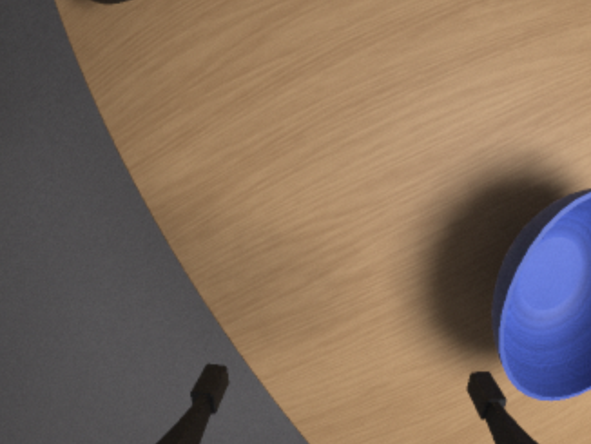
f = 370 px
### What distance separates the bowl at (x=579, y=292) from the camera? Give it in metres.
0.209

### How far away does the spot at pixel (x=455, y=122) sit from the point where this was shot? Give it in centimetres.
19.7

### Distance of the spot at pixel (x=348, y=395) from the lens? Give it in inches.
9.6

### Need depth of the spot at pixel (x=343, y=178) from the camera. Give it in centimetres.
20.9

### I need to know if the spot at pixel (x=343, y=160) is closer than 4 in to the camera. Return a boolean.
false

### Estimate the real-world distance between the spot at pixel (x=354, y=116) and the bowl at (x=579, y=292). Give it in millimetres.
208

